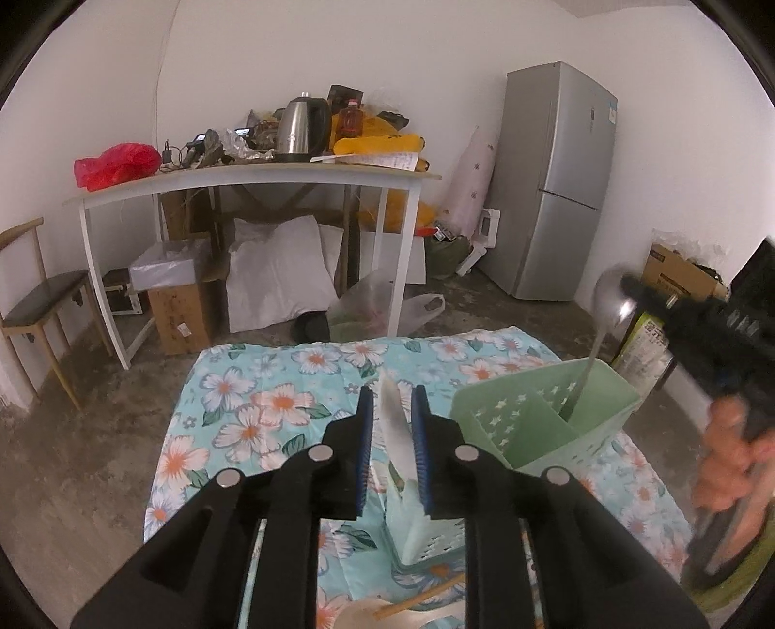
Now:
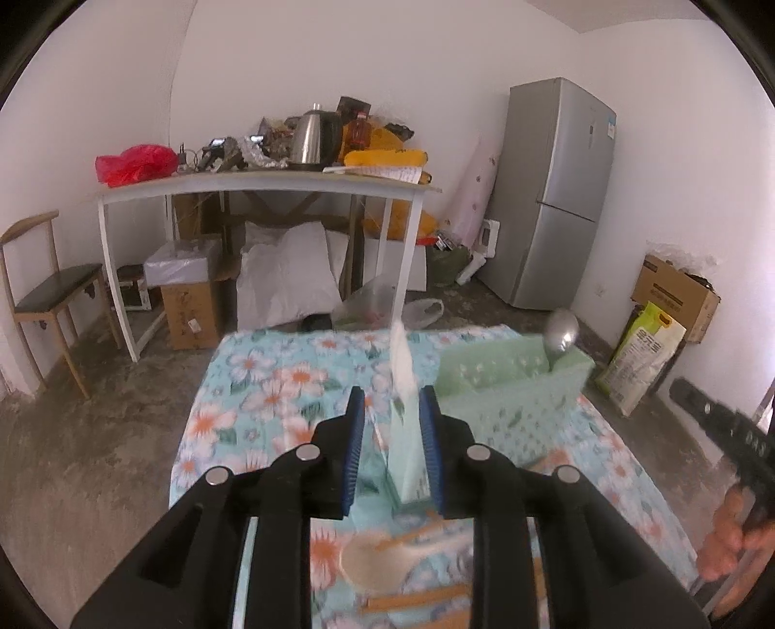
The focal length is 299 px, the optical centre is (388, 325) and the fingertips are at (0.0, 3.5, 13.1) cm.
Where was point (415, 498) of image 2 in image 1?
[419, 560]
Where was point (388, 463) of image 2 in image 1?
[385, 513]
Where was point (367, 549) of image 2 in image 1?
[364, 617]
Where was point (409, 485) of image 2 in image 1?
[410, 549]
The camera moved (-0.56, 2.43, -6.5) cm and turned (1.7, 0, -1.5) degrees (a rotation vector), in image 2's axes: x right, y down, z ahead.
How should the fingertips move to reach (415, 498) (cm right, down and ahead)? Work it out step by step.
Same point in image 1: (419, 560)
Lens distortion: too large to triangulate
Depth by eye: about 22.6 cm
Right of the camera: about 2.4 cm
Down from the camera: about 14.9 cm
From the fingertips = (right, down, depth) - fingertips = (2.4, 14.9, 22.6) - (0.0, 3.5, 13.1) = (2.4, 11.4, 9.5) cm
Between the fingers? no
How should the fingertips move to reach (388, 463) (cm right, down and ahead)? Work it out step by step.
Same point in image 1: (385, 513)
Lens distortion: too large to triangulate
Depth by eye: about 25.7 cm
Right of the camera: about 0.0 cm
Down from the camera: about 12.8 cm
From the fingertips = (right, down, depth) - fingertips = (0.0, 12.8, 25.7) - (0.0, 3.5, 13.1) = (0.0, 9.3, 12.6) cm
Between the fingers? no
